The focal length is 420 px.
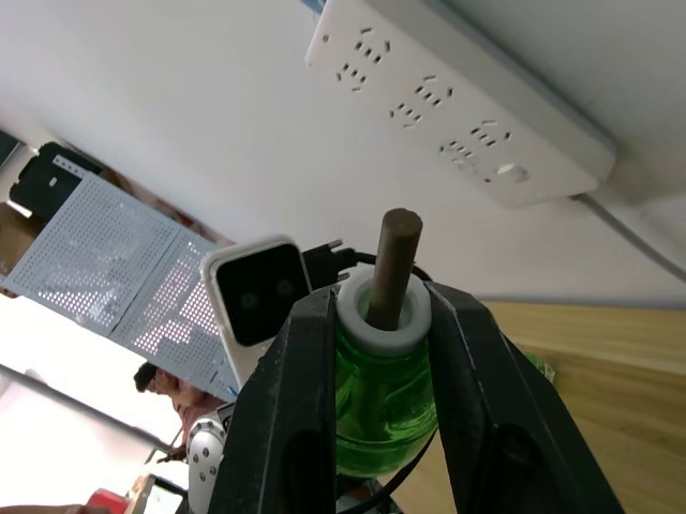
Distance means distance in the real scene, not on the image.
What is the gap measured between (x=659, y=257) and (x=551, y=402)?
325 mm

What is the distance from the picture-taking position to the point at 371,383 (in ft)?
0.301

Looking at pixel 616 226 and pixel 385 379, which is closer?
pixel 385 379

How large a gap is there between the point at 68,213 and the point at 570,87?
48.80 inches

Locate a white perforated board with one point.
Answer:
[97,257]

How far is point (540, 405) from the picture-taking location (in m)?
0.064

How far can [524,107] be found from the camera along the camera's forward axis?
8.56 inches

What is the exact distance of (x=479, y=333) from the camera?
0.074m

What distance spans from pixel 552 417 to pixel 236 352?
0.163 m

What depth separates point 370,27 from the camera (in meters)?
0.209

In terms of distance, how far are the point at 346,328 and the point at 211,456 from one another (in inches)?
9.20

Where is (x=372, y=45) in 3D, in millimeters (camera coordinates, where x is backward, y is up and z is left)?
(-219, 111, -15)

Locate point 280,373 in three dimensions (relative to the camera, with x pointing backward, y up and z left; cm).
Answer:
(-6.8, -1.9, 1.0)

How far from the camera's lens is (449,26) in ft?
0.672

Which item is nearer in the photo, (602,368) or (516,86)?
(516,86)

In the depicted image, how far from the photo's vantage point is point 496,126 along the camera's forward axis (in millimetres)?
229

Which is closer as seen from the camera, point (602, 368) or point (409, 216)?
point (409, 216)

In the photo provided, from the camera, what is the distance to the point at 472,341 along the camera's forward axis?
0.237ft
